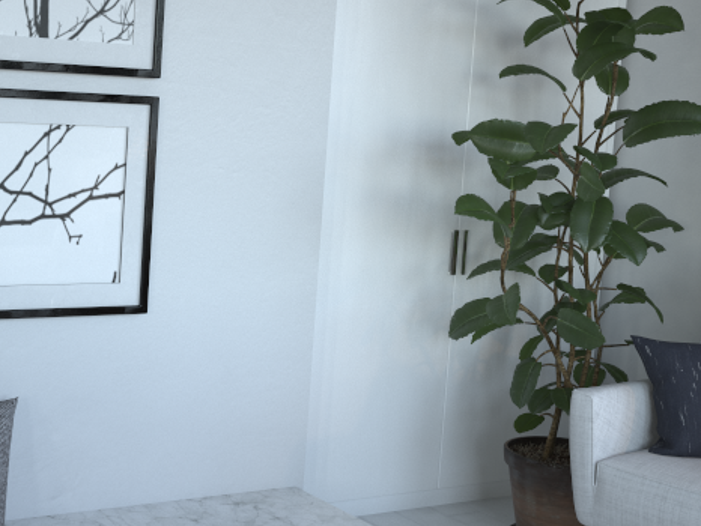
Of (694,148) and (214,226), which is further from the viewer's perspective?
(694,148)

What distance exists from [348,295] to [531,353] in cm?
56

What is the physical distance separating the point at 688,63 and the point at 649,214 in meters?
0.48

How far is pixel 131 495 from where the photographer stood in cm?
326

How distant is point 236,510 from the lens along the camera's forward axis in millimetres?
3305

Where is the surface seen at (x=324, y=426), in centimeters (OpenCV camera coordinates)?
(-8, 45, 371)

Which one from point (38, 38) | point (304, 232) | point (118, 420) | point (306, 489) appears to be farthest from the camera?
point (306, 489)

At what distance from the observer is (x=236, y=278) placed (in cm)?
335

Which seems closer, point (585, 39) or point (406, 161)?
point (585, 39)

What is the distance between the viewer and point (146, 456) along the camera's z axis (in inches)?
129

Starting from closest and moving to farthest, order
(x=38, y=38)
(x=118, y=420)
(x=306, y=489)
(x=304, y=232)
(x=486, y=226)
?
(x=38, y=38), (x=118, y=420), (x=304, y=232), (x=306, y=489), (x=486, y=226)

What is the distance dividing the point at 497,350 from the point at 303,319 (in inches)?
31.6

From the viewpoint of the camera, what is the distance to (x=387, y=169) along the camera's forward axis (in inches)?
146

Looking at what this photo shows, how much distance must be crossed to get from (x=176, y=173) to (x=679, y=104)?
1245 mm

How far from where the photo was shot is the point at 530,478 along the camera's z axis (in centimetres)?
363

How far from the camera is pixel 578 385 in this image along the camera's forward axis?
3925 millimetres

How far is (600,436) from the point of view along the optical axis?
3.21 metres

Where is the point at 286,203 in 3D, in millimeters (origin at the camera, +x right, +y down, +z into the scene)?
(-164, -152, 3407)

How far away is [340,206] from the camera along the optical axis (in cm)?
364

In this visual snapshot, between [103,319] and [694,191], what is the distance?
1829 mm

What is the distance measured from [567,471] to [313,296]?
799 millimetres

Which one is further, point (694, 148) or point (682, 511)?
point (694, 148)

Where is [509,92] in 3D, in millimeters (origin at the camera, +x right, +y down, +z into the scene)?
(455, -497, 3941)
